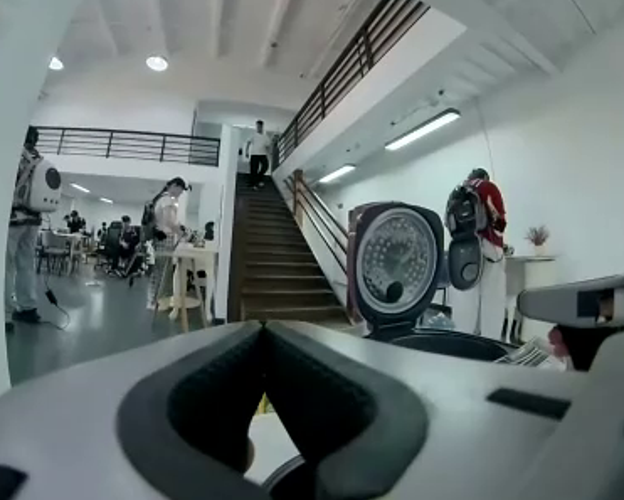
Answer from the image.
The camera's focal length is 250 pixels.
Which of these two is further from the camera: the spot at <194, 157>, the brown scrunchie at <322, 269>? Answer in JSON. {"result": null}
closer to camera: the spot at <359, 53> or the spot at <434, 219>? Answer in JSON. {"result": "spot at <434, 219>"}
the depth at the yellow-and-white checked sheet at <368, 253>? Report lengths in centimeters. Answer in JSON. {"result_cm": null}
